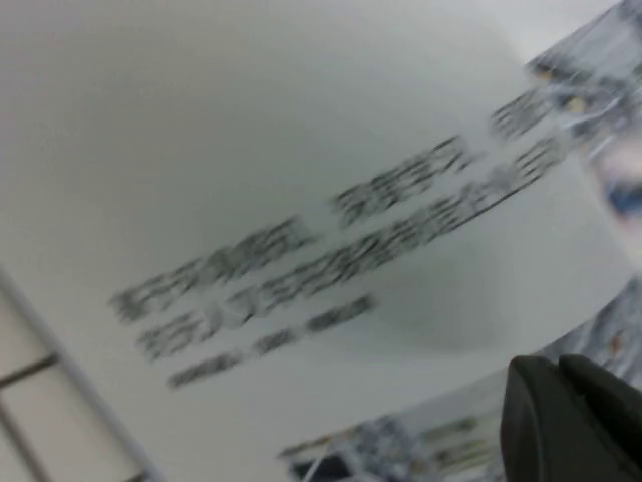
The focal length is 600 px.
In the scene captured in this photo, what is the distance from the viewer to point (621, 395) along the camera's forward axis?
94mm

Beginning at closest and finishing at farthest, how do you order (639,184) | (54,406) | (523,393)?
(523,393) → (54,406) → (639,184)

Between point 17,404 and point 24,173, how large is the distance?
65mm

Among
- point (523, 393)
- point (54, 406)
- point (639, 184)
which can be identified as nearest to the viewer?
point (523, 393)

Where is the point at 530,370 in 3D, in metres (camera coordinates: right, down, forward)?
(0.036, 0.021, 0.104)

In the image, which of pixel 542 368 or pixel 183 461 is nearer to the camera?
pixel 542 368

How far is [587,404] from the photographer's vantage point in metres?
0.093

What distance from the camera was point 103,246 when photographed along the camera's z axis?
178 mm

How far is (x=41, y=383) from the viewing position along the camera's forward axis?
0.172m

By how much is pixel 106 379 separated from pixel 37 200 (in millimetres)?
55

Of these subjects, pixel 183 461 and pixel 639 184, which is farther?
pixel 639 184

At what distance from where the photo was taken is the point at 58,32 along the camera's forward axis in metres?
0.177

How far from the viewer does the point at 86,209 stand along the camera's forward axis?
6.96 inches

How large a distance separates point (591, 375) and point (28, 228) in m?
0.148

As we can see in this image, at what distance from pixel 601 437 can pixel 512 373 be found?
0.027 meters

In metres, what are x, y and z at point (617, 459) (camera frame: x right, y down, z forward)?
(0.038, 0.026, 0.077)

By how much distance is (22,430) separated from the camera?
17.0cm

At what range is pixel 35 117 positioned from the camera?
0.174 metres

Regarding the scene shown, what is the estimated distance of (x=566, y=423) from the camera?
85mm

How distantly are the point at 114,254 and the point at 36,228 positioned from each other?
22 millimetres

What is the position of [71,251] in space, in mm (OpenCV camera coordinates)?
(-71, 1, 175)

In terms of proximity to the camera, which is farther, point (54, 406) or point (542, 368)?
point (54, 406)

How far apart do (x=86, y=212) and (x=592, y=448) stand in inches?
5.75
